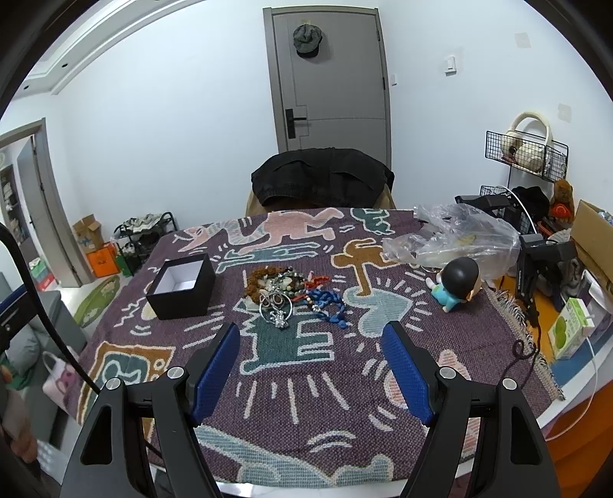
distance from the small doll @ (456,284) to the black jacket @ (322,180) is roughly 600 millimeters
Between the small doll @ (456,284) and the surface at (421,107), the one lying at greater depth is the surface at (421,107).
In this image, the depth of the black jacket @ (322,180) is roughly 773 millimeters.
